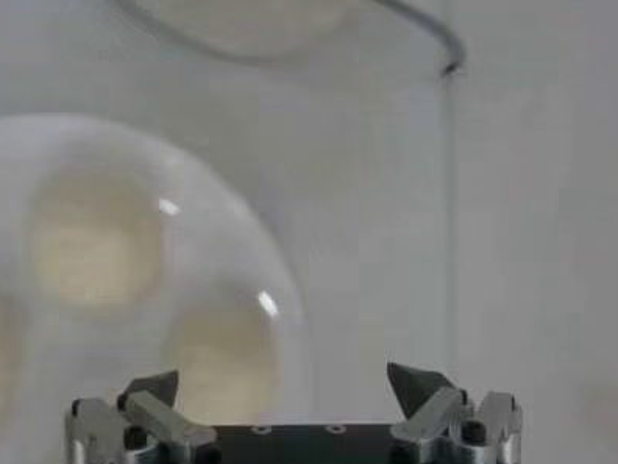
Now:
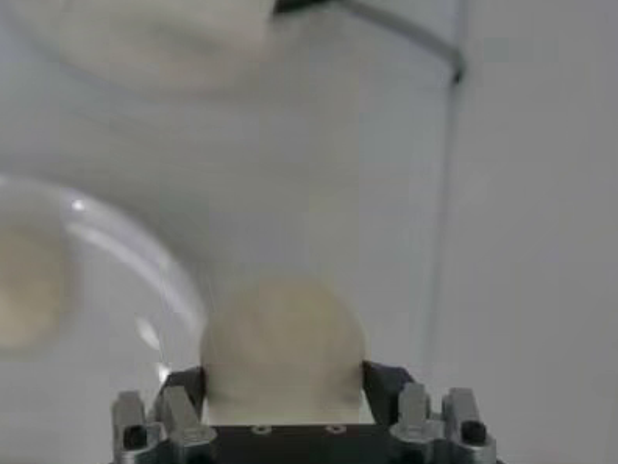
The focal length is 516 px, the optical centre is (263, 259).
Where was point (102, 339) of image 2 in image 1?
[124, 341]
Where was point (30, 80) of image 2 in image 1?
[29, 81]
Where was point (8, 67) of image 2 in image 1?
[7, 67]
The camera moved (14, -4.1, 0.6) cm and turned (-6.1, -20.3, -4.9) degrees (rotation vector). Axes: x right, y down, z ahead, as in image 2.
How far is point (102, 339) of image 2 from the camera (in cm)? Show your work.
In image 1: (124, 341)
Lens distortion: small
Corrected for the turn = (124, 341) rotated by (6.1, 20.3, 4.9) degrees = (307, 279)
Parallax in x = 307 − 102 = 205 px
Pixels from centre = 307 − 263 = 44 px
Depth = (focal length × move right − pixels from centre × move ahead) ÷ parallax = (516 × 14 − 44 × 0.6) ÷ 205 = (7224 − 26.4) ÷ 205 = 7197.6 ÷ 205 = 35.1 cm
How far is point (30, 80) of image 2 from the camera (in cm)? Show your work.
In image 1: (29, 81)
Lens distortion: small
Corrected for the turn = (29, 81) rotated by (6.1, 20.3, 4.9) degrees = (238, 24)
Parallax in x = 238 − 30 = 208 px
Pixels from centre = 238 − 263 = -25 px
Depth = (focal length × move right − pixels from centre × move ahead) ÷ parallax = (516 × 14 − (-25) × 0.6) ÷ 208 = (7224 − (-15)) ÷ 208 = 7239 ÷ 208 = 34.8 cm
